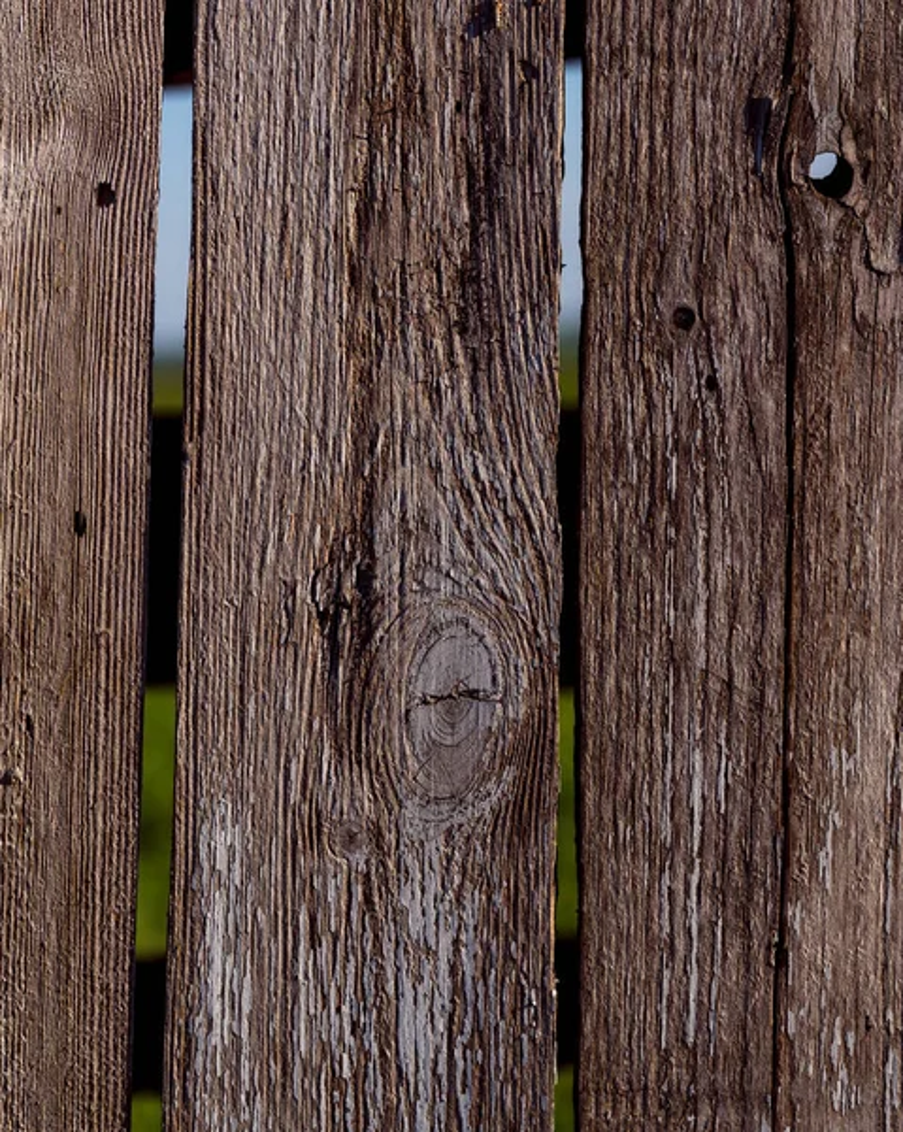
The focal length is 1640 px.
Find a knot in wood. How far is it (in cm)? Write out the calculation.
Pixel: (443, 710)
Edges: (415, 834), (470, 599)
Apparent size = sqrt((470 - 415)^2 + (834 - 599)^2) = 241 px
Real size ≈ 9.3 cm
Distance from the camera = focal length * real size / apparent size = 1640 * 9.3 / 241 = 63.3 cm
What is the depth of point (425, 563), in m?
0.633
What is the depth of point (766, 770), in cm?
63.0
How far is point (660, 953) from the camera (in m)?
0.629
